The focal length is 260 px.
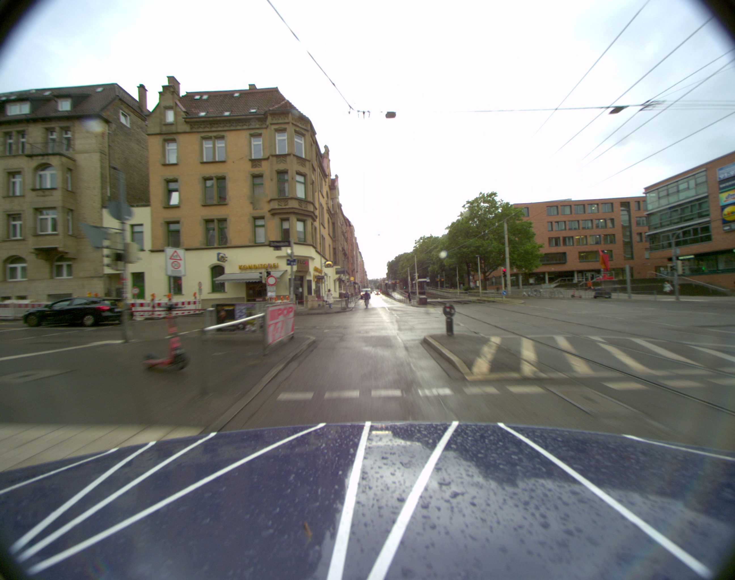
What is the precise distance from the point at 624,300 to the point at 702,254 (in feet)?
74.5

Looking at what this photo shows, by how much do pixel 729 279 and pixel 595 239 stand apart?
2248cm

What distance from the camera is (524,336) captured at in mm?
9190

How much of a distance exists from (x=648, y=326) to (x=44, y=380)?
720 inches

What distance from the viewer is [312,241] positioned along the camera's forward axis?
21289 mm

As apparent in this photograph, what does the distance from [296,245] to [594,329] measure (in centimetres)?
1838

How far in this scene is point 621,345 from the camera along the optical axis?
7.49 meters

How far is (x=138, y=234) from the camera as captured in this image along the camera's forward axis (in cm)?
2080

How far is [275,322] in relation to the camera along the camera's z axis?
6.25 metres

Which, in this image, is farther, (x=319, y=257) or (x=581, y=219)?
(x=581, y=219)

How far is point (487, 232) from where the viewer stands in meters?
41.0

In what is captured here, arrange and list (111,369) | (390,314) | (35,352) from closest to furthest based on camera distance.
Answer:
1. (111,369)
2. (35,352)
3. (390,314)

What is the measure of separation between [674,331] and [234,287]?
24307 millimetres

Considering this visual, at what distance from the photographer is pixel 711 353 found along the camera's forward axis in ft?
20.7

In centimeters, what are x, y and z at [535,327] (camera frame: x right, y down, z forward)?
(719, 148, 1113)

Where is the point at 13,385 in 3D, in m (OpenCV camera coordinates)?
(-6.23, 1.63, 4.52)

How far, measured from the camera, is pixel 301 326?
12.5 metres

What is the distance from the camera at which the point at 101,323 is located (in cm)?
1201

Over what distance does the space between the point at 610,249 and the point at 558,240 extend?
42.9 ft

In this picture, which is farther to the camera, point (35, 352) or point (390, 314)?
point (390, 314)

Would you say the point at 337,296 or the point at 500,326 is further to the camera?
the point at 337,296

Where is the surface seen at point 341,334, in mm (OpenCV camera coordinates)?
(-1081, 1624, 10027)

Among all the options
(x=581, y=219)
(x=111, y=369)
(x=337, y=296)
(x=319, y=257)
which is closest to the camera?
(x=111, y=369)
